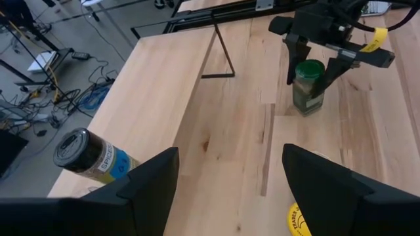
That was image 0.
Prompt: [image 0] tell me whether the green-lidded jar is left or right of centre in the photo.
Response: Right

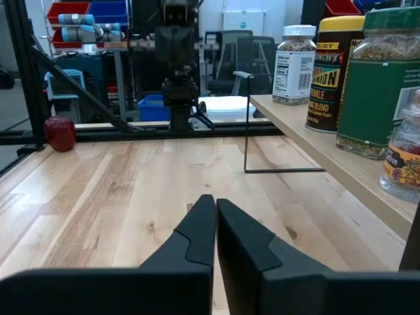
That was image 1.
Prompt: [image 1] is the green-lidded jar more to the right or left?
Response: Right

